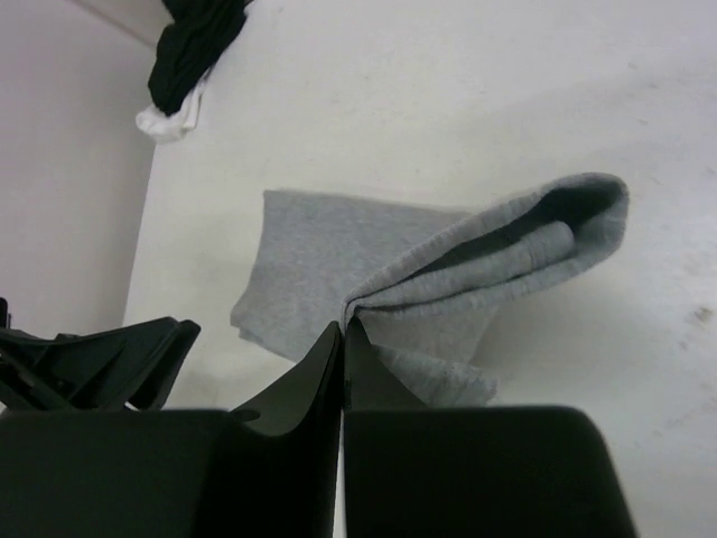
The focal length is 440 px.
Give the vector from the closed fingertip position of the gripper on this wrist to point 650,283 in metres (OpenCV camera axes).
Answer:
(0.169, -0.014, 0.098)

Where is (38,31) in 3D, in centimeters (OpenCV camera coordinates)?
(-49.5, -37.1, 67.0)

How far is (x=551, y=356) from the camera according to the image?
0.898 feet

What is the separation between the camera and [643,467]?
0.234 metres

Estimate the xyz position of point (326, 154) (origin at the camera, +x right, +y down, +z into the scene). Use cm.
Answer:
(-3.4, -12.0, 44.6)

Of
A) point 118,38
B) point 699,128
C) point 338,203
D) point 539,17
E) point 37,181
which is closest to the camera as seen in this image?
point 699,128

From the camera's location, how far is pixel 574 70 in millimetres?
298

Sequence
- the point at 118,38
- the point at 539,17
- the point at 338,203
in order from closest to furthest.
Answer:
the point at 539,17, the point at 338,203, the point at 118,38

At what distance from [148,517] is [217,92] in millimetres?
683

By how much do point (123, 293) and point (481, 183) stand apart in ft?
2.165

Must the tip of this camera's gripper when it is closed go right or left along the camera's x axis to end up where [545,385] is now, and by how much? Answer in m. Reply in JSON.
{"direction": "right", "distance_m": 0.120}

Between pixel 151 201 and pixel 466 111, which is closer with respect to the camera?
pixel 466 111

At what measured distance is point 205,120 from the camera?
63.2 cm

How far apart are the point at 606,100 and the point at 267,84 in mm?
400

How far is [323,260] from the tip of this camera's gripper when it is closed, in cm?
27.2

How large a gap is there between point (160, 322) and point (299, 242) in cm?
17.2

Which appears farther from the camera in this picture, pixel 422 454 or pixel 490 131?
pixel 490 131

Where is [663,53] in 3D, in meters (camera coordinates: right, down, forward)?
(0.184, -0.133, 0.264)

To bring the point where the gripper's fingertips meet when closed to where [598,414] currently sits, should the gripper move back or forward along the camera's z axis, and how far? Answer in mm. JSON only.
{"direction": "forward", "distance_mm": 102}

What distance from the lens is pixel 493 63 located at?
340mm

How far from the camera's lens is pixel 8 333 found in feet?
0.964

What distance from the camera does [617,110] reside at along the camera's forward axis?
275 millimetres

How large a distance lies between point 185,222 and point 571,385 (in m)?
0.526

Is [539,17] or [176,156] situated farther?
[176,156]

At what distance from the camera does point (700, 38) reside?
0.831ft

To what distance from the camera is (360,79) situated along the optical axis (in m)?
0.435

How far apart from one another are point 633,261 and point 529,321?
2.75 inches
